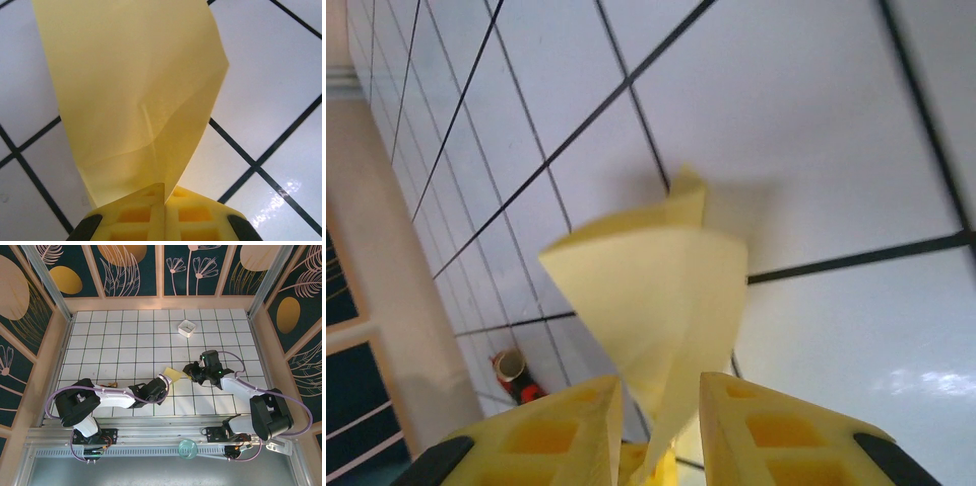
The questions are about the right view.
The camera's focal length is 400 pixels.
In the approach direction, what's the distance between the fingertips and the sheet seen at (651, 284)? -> Approximately 78 millimetres
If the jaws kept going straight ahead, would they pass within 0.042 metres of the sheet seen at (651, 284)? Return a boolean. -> True
